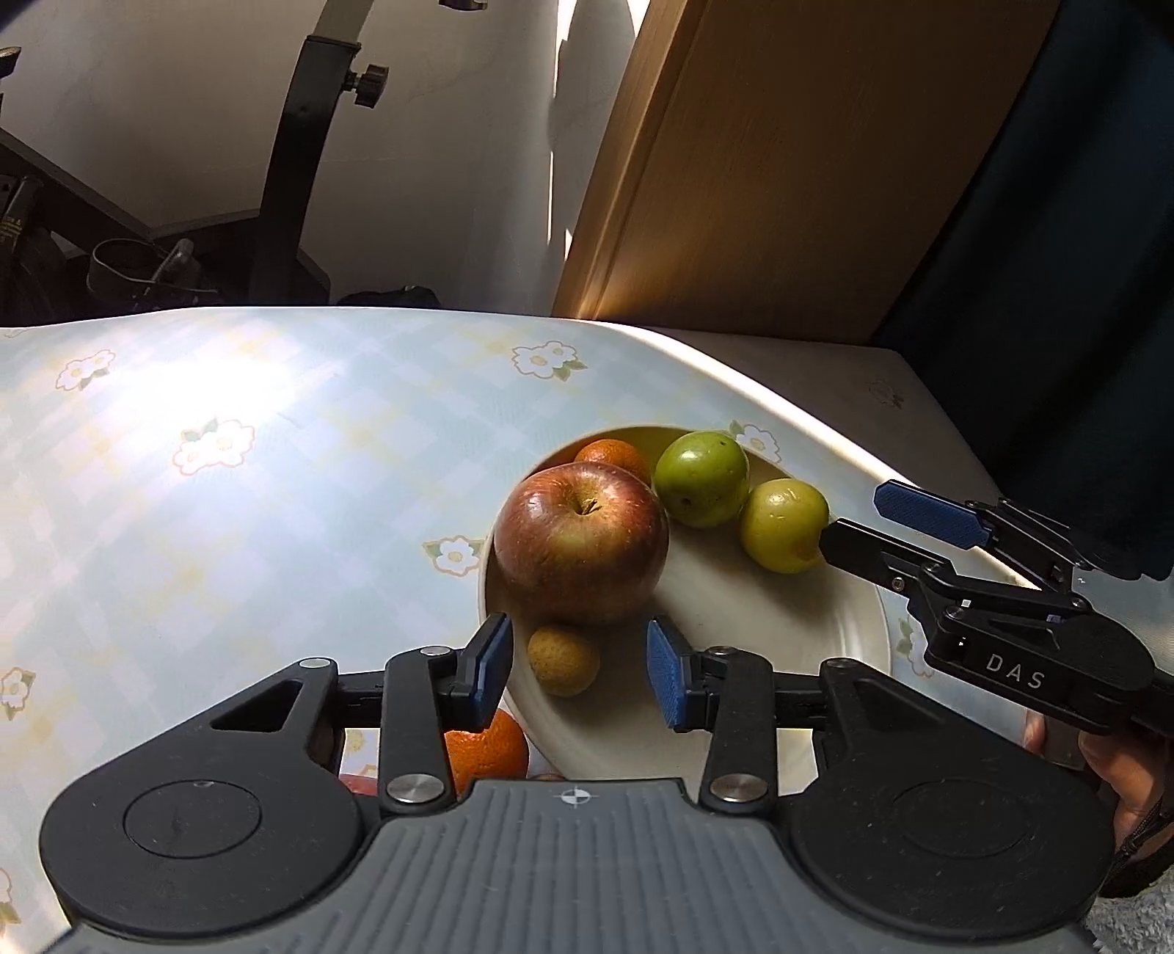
1. Guess how far the pale floral cloth at <221, 456> is from the lens. Measure in cm. Answer in a sentence.
From the lens, the pale floral cloth at <221, 456> is about 22.6 centimeters away.
2. Where in the image can you see the cream plate?
<778, 624>
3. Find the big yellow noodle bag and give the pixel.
I can't spot any big yellow noodle bag.
4. Locate the big red apple and estimate the distance from the camera (cm).
<580, 544>, 18.4 centimeters
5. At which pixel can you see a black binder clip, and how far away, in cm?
No black binder clip in view, so I can't say.
6. Can the camera see the small brown fruit right now? Return a boolean.
true
